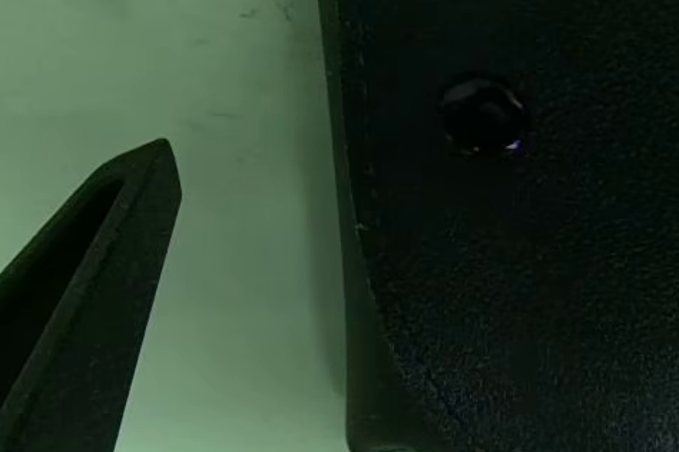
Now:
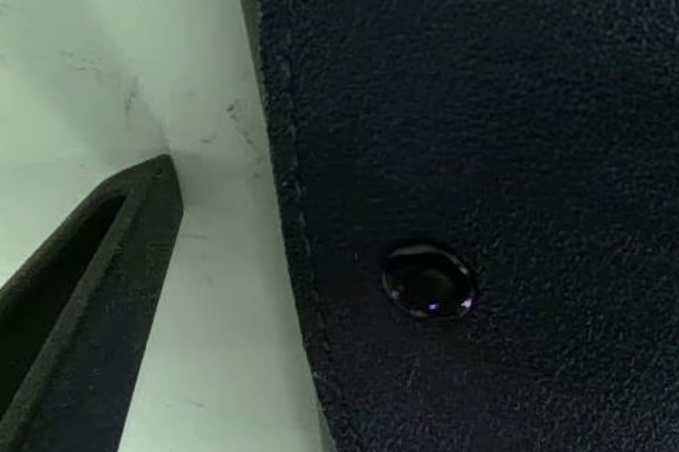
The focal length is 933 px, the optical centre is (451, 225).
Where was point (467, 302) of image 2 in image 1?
[514, 144]
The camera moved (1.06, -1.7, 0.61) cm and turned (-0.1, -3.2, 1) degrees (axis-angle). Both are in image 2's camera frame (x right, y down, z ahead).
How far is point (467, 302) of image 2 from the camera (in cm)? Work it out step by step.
Same point in image 1: (514, 144)
Lens distortion: small
Corrected for the turn = (514, 144) rotated by (0.1, 3.2, -1) degrees = (565, 140)
Disparity in y = 140 - 302 = -162 px
Pixels from centre = 140 - 225 = -85 px
Depth = (focal length * move down - pixels from centre * move ahead) / disparity = (933 * (-1.7) - (-85) * 0.61) / (-162) = (-1586.1 - (-51.85)) / (-162) = -1534.25 / (-162) = 9.5 cm
